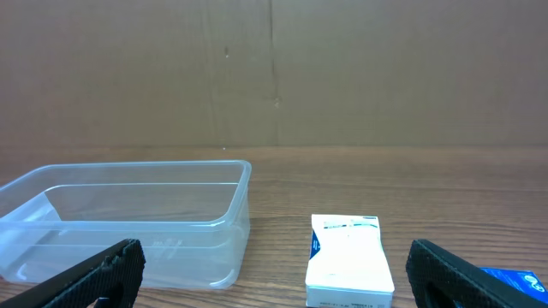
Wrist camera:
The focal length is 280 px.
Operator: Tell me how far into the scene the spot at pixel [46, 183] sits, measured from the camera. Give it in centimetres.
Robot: 39.6 centimeters
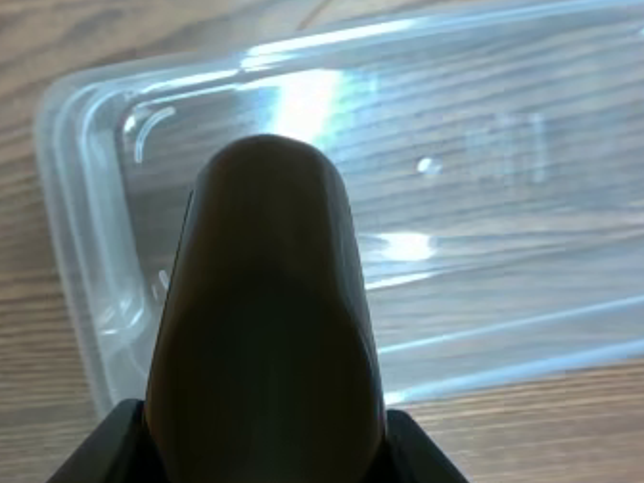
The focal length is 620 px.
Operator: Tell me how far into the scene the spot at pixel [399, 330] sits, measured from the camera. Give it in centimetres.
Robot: 33.5 centimeters
